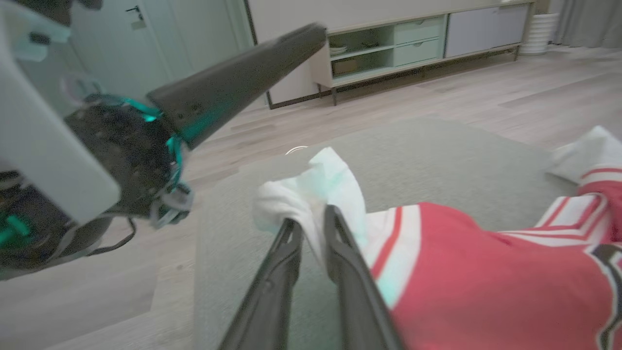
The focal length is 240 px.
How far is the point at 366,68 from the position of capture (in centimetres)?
199.6

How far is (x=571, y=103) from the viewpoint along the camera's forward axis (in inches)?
49.95

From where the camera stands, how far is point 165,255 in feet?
2.756

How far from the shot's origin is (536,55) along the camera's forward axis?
7.405 ft

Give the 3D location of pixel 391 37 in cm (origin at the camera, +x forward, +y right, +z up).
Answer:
(174.0, 59.3, 116.0)

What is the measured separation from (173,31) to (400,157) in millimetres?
2757

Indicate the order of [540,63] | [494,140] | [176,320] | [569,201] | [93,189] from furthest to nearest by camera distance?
[540,63]
[176,320]
[494,140]
[569,201]
[93,189]

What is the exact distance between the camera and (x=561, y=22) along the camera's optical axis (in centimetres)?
241.8

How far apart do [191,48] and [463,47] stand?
8.072 ft

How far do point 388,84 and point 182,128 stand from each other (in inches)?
94.16

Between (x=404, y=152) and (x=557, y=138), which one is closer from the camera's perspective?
(x=404, y=152)

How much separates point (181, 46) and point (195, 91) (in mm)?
2878

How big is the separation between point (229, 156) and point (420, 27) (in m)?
1.677

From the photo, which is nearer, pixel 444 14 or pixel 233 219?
pixel 233 219

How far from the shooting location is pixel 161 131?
10.1cm

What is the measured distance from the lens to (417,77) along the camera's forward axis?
218.2 centimetres

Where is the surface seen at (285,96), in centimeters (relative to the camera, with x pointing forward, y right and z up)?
(204.2, -21.5, 83.6)

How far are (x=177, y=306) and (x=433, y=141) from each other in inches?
29.06

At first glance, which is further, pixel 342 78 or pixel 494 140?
pixel 342 78

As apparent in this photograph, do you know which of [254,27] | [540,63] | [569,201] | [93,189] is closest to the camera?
[93,189]

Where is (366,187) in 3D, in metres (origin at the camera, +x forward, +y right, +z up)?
(0.296, 0.069, 0.008)

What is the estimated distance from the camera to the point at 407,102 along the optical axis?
65.75 inches

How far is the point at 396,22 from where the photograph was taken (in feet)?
5.480
